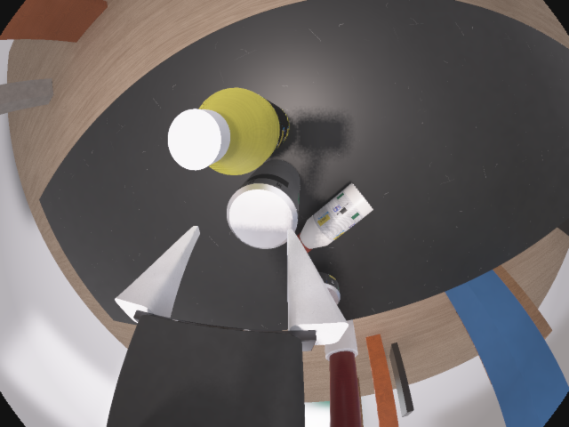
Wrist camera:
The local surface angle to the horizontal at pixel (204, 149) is 0 degrees.
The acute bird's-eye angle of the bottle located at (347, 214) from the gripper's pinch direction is 47 degrees.
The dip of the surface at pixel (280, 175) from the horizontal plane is 90 degrees.
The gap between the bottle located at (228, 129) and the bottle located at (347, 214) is 9.9 cm.
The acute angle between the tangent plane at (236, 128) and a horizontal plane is 62 degrees.
